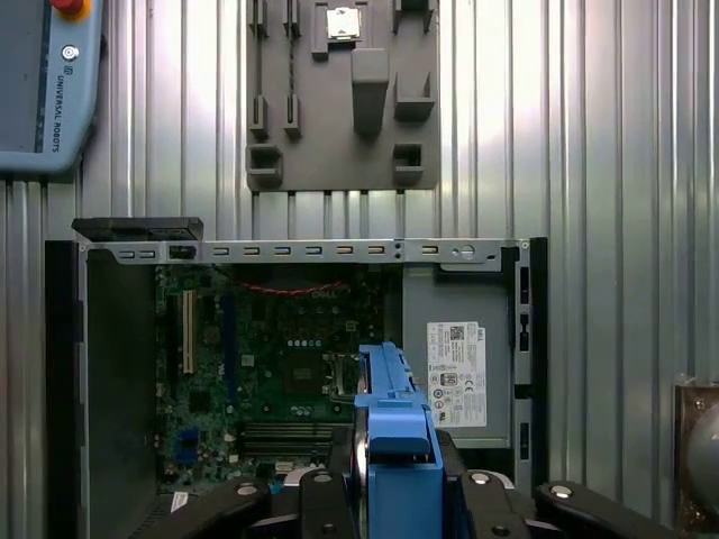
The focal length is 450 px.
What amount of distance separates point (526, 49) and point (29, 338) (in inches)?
25.18

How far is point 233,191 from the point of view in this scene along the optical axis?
1.605 ft

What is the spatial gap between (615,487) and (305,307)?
1.286 feet

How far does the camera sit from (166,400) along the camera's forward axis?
1.543 ft

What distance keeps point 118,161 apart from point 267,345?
26.6 cm

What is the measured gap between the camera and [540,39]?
48.6 centimetres

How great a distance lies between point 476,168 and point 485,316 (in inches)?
8.64

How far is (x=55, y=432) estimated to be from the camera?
1.038 feet

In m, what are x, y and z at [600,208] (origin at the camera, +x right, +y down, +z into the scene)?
(0.264, -0.074, 0.483)

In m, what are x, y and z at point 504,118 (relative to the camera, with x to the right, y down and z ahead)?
(0.160, -0.172, 0.486)

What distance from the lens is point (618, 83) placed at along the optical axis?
0.485 meters

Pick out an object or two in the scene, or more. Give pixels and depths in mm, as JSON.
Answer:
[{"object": "blue rail", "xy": [398, 448], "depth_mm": 123}]

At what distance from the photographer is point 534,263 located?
31.5cm

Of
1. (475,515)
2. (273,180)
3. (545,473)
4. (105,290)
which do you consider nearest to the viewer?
(475,515)

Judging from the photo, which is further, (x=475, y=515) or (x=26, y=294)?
(x=26, y=294)

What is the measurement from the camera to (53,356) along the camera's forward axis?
1.038 ft

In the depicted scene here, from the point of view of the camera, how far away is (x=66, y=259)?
1.045 feet

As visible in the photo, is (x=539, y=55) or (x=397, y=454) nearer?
(x=397, y=454)
